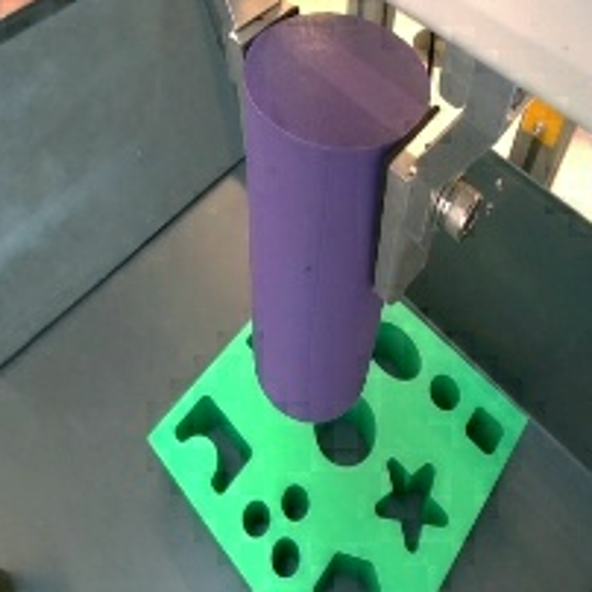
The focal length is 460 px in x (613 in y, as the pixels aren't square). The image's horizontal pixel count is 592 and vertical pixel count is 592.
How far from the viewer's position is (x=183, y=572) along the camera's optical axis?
38.3 cm

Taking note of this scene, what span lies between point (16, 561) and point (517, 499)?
17.40 inches

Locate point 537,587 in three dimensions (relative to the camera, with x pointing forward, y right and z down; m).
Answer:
(0.371, 0.201, 0.182)

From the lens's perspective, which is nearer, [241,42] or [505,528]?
[241,42]

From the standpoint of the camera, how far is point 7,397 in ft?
1.518

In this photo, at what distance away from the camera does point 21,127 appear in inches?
18.88

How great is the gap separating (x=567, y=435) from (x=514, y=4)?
43.2 cm

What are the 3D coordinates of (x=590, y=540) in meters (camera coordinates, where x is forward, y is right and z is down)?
(0.387, 0.256, 0.160)

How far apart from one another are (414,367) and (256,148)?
1.129ft

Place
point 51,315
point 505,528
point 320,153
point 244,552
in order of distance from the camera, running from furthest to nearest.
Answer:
1. point 51,315
2. point 505,528
3. point 244,552
4. point 320,153

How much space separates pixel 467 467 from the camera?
1.207 feet

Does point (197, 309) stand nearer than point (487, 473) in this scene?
No

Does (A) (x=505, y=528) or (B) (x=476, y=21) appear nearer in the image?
(B) (x=476, y=21)

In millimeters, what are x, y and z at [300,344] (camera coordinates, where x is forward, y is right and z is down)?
(151, 2, 12)

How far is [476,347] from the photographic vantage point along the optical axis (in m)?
0.461

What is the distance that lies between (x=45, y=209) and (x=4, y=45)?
0.127m

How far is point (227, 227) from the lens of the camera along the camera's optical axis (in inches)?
22.10

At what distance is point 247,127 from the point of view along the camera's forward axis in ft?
0.399

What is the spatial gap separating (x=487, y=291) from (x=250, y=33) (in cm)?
35.8

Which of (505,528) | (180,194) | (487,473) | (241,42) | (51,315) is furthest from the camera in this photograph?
(180,194)

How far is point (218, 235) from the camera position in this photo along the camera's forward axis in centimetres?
55.5

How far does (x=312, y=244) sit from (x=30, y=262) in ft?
1.523

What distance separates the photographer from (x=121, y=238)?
0.537 meters
